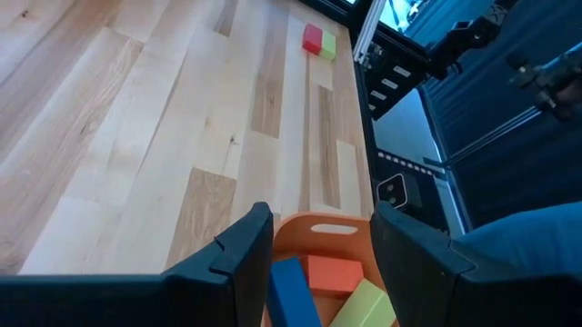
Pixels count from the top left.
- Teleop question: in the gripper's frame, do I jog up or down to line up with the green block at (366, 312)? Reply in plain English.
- In the gripper frame, the vertical direction toward the green block at (366, 312) is down.
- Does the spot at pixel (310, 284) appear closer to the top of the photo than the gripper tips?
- No.
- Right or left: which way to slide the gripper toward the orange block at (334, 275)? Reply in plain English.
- Relative to the gripper, the orange block at (334, 275) is on the right.
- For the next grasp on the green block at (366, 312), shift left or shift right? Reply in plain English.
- For alignment with the green block at (366, 312), the direction of travel is right.
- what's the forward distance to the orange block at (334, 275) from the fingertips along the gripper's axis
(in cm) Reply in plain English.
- The forward distance from the fingertips along the gripper's pointing direction to the orange block at (334, 275) is 12.1 centimetres.
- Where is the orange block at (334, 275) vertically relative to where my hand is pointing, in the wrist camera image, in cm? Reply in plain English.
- On the wrist cam picture, the orange block at (334, 275) is away from where the fingers aim, vertically, by 12.9 centimetres down.
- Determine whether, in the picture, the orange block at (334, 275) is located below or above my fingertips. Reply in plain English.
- In the picture, the orange block at (334, 275) is below the fingertips.
